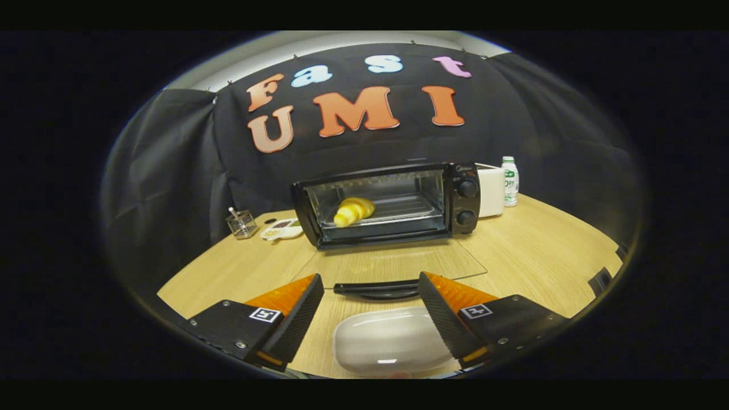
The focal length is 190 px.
<question>Next, the distance between the spot at pixel [446, 243] and the spot at pixel [365, 109]. [centimetres] Digits only.</question>
<answer>72.1</answer>
<question>Measure how far the spot at pixel [248, 192] and the spot at pixel [368, 161] are from each other. [centimetres] Digits only.</question>
<answer>74.2</answer>
<question>Give me the depth of the spot at pixel [365, 109]. [centimetres] Digits only.</question>
<answer>72.0</answer>
<question>In this picture, how far from the camera is the spot at pixel [446, 243]? [centimetres] Digits only.</question>
<answer>39.5</answer>
